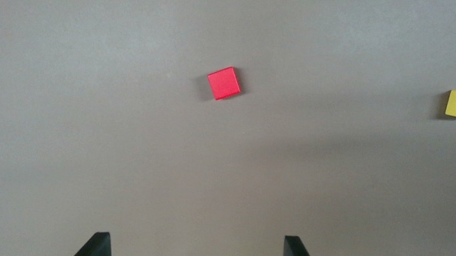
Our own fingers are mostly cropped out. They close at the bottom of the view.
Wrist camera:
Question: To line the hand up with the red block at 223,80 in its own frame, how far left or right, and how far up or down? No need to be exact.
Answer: right 0.02 m / up 0.14 m

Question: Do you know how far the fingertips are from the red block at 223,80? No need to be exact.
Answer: 0.42 m

